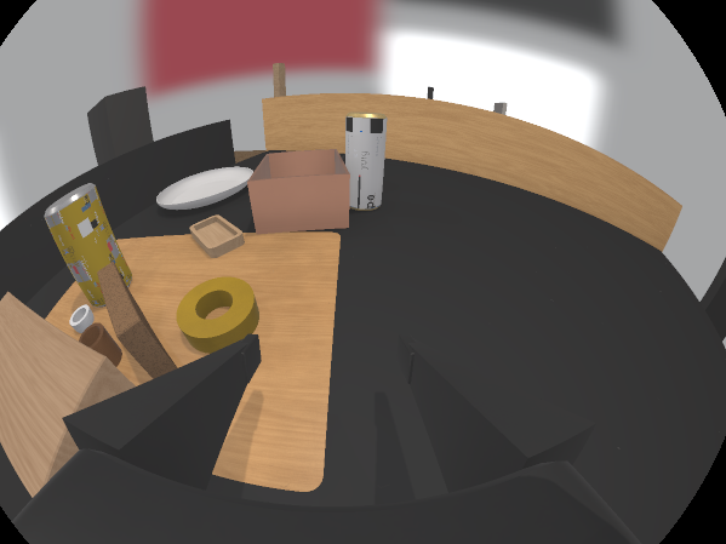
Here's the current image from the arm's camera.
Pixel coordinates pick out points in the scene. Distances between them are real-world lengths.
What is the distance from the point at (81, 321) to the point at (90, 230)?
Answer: roughly 91 mm
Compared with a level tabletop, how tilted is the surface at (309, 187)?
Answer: roughly 90 degrees
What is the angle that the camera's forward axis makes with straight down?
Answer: roughly 52 degrees
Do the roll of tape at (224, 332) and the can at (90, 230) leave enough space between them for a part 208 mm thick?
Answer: no
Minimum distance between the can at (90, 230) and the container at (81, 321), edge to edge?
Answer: roughly 7 mm
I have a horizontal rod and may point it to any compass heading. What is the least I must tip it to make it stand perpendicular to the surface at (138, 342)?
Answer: roughly 0 degrees
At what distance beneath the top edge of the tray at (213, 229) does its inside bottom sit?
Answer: roughly 8 mm
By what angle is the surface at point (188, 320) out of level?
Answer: roughly 0 degrees
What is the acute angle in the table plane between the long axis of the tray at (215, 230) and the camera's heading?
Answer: roughly 53 degrees
